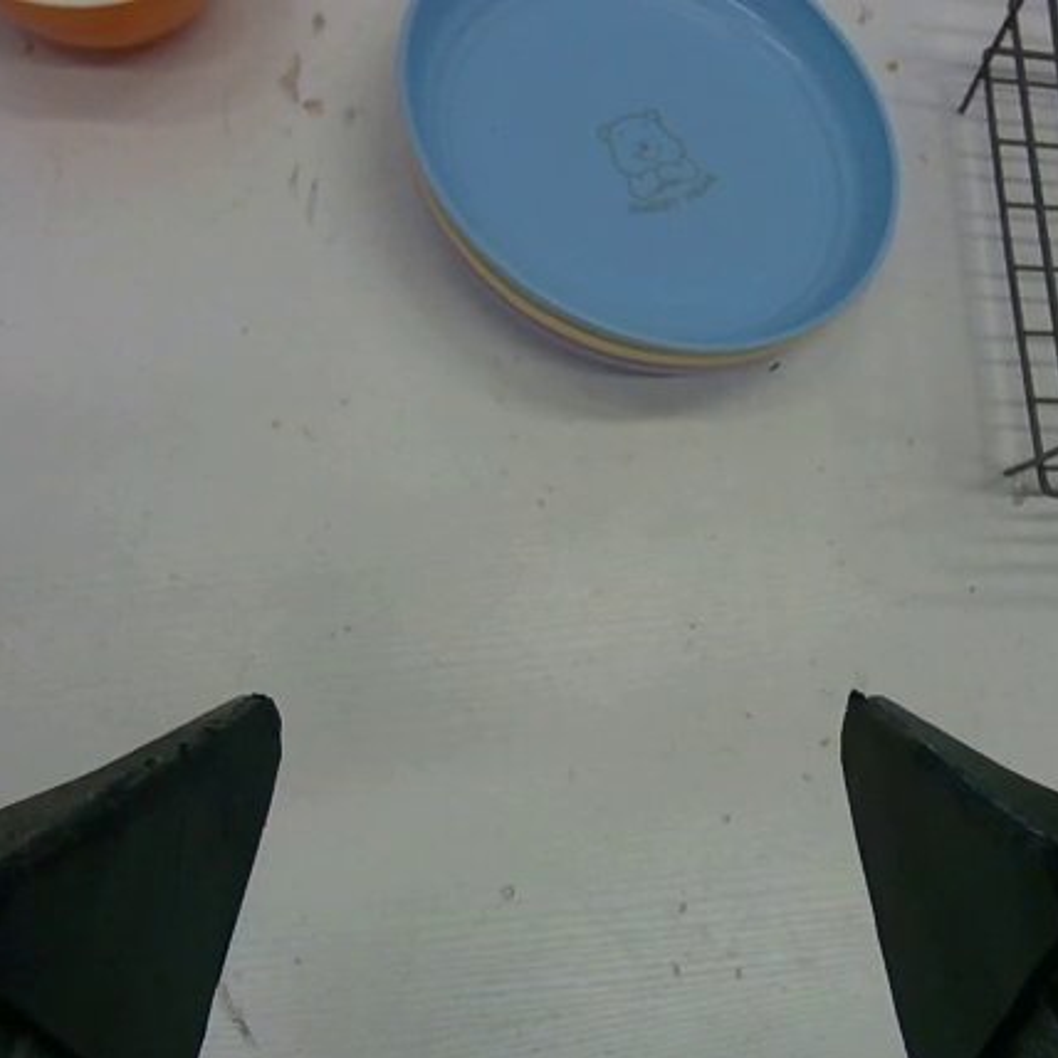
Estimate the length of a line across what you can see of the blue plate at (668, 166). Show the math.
Real size ≈ 18.7 cm
Edge pixels: (426, 176), (896, 176)
Apparent size = 896 - 426 = 470 px
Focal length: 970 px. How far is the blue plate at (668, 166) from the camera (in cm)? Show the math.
Distance = focal length × real size / apparent size = 970 × 18.7 / 470 = 38.6 cm
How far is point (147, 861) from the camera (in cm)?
10.7
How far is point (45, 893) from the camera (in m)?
0.087
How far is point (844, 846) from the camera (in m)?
0.371
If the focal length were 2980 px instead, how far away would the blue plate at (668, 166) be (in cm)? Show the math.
Distance = focal length × real size / apparent size = 2980 × 18.7 / 470 = 118.6 cm
